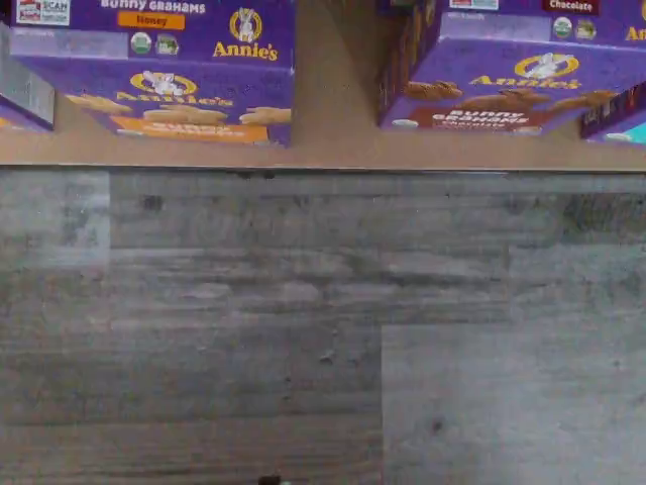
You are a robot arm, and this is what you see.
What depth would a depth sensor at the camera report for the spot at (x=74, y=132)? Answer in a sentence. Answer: The distance between the camera and the spot at (x=74, y=132) comes out to 49.1 cm.
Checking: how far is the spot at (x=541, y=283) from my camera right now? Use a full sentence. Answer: From the viewpoint of this photo, the spot at (x=541, y=283) is 59.1 cm away.
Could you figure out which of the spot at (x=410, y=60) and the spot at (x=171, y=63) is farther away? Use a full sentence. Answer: Of the spot at (x=410, y=60) and the spot at (x=171, y=63), the more distant from the viewpoint is the spot at (x=410, y=60).
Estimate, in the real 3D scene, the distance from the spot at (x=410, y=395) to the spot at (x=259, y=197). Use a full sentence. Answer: Measured point to point, the spot at (x=410, y=395) and the spot at (x=259, y=197) are 23.5 cm apart.
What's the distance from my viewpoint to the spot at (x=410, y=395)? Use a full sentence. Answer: Seen from the camera, the spot at (x=410, y=395) lies at a depth of 57.6 cm.
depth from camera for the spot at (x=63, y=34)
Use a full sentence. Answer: Seen from the camera, the spot at (x=63, y=34) lies at a depth of 29.5 cm.
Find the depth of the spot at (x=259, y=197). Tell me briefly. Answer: The depth at the spot at (x=259, y=197) is 57.1 cm.
